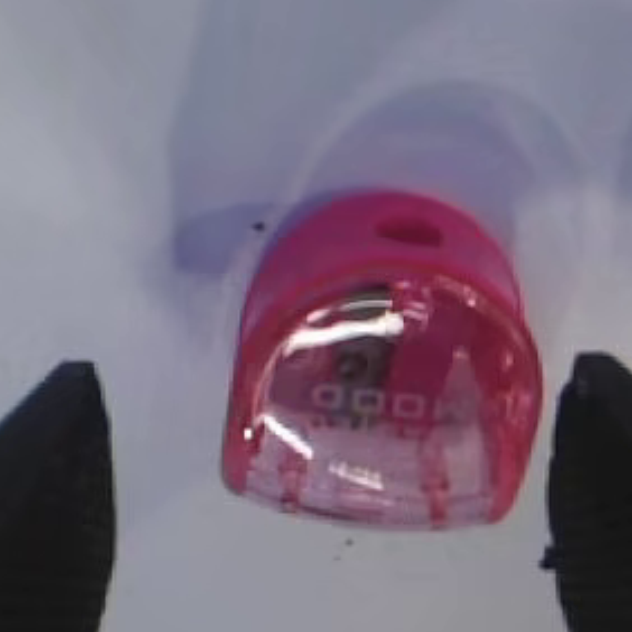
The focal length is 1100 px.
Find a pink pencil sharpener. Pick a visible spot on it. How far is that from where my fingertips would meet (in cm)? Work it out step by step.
Where the fingertips would meet: at (325, 389), depth ≈ 12.1 cm
Pink pencil sharpener: at (384, 409), depth ≈ 12.9 cm
Forward = object depth − fingertip depth = 12.9 − 12.1 = 0.8 cm
Right of the fingertips ≈ 0.7 cm
Down from the fingertips ≈ 0.4 cm
Straight-line distance = √(forward² + right² + down²) = √(0.8² + 0.7² + 0.4²) = 1.1 cm
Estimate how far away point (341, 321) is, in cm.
12.4
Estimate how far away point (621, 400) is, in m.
0.105
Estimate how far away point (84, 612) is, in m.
0.107
